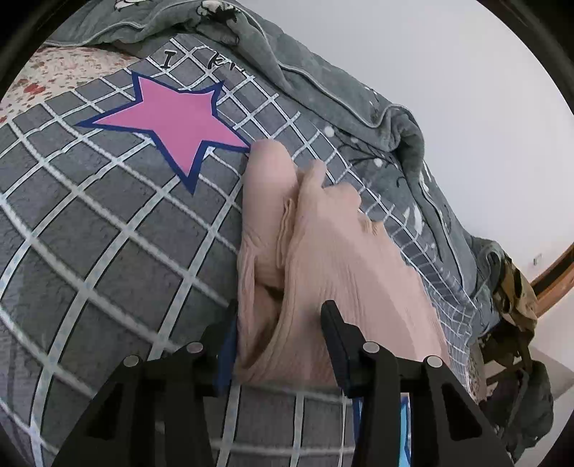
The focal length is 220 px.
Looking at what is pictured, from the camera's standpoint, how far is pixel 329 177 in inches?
12.86

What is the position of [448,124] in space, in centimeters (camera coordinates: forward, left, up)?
(54.0, -60.3, 45.9)

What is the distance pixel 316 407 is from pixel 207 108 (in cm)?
29.0

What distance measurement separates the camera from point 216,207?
5.86 inches

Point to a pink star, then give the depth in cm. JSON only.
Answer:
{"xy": [172, 119], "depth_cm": 15.9}

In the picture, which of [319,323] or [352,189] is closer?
[319,323]

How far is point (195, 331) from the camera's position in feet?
0.30

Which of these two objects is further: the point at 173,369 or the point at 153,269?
the point at 153,269

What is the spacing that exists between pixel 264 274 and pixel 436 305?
0.52 meters

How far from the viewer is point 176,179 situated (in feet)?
0.44

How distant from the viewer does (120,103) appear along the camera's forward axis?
0.12m

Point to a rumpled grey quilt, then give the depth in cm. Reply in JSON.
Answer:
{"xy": [359, 97], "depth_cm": 33.8}

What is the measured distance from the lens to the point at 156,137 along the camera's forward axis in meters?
0.14

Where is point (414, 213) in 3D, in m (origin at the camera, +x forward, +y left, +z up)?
(0.409, -0.279, 0.077)

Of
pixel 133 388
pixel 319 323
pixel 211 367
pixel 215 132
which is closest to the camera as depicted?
pixel 133 388

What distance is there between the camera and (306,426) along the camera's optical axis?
0.323 ft

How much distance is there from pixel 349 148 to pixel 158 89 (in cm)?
31.0

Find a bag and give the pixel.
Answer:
(517, 305)

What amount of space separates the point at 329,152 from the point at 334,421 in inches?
13.21

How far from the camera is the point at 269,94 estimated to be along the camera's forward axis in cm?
24.2
